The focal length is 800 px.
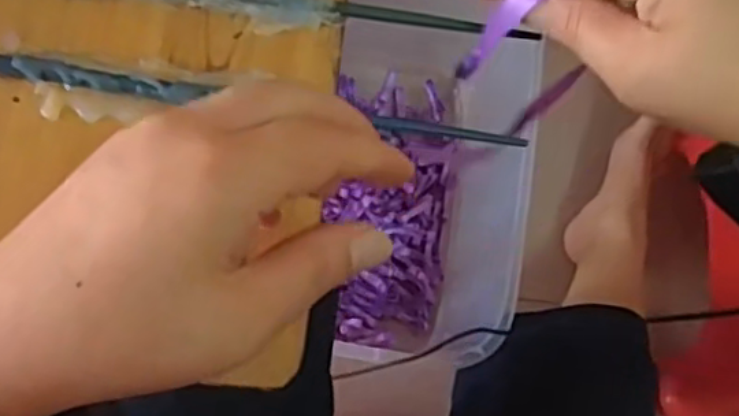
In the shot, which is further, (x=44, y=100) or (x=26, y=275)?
(x=44, y=100)

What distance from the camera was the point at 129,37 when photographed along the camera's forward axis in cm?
33.6

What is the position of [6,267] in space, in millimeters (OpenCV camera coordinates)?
(-104, 17, 220)

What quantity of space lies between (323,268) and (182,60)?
13.4cm

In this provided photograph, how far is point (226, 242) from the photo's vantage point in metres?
0.22

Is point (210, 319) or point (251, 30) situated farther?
point (251, 30)

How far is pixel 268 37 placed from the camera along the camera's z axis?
343 mm

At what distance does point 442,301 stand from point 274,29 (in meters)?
0.74

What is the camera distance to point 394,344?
1.03 metres

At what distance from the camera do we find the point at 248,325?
0.23 m

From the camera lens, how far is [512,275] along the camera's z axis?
828 millimetres

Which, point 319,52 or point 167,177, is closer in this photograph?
point 167,177

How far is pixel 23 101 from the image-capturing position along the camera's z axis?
322 millimetres

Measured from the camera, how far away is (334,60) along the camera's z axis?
350 millimetres

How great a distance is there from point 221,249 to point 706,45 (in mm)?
174

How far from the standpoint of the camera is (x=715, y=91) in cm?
28.1

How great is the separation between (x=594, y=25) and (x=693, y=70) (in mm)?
40

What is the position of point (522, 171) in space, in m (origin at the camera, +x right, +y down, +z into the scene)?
(0.156, -0.037, 0.860)

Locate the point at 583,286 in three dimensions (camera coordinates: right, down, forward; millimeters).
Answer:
(256, 96, 1005)

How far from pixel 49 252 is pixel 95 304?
0.02 metres

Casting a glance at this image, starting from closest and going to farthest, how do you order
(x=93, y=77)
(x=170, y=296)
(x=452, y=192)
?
(x=170, y=296) < (x=93, y=77) < (x=452, y=192)

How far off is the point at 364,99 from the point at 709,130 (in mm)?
843

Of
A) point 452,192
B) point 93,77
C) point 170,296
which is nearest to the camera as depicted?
point 170,296
